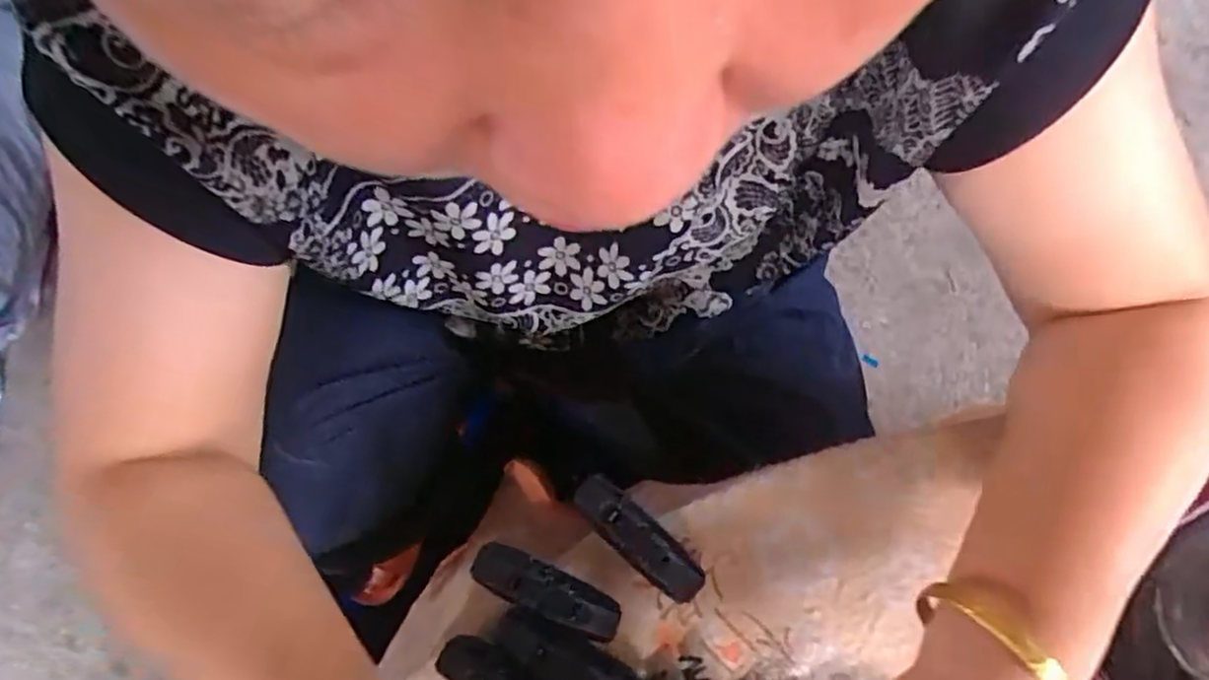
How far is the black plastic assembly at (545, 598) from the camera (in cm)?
31.8
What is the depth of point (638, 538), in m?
0.314
